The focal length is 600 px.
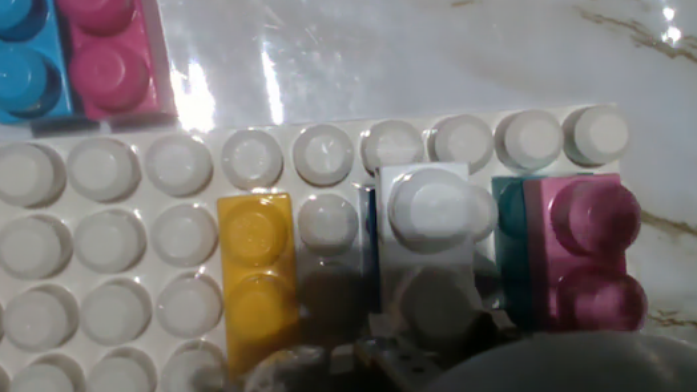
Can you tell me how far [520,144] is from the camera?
271 mm

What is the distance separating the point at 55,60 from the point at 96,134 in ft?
0.12

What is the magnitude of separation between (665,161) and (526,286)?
5.29 inches

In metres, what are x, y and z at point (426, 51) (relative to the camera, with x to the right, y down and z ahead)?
(0.039, -0.072, 0.299)

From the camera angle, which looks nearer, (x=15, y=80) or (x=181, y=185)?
(x=15, y=80)

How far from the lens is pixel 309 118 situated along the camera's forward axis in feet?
0.97

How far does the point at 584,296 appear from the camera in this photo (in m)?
0.23

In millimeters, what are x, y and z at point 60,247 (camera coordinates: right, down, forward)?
(-124, 22, 258)

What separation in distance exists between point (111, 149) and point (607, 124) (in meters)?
0.22

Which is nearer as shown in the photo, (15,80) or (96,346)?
(15,80)

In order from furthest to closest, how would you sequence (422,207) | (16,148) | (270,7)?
(270,7)
(16,148)
(422,207)

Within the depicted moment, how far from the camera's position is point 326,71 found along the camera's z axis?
0.30 metres

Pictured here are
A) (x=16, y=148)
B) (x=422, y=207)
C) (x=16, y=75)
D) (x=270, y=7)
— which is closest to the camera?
(x=422, y=207)

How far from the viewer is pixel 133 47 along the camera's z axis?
24.5 cm

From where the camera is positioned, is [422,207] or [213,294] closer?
[422,207]

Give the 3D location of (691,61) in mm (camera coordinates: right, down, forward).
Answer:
(174, -69, 313)

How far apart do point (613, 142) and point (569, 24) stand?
70mm

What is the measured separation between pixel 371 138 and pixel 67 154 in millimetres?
133

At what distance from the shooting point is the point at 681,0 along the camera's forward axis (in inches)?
12.16

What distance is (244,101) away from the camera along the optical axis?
0.29m

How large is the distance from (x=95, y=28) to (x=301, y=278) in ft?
0.44

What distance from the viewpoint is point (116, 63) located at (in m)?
0.23

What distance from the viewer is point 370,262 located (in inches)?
10.63
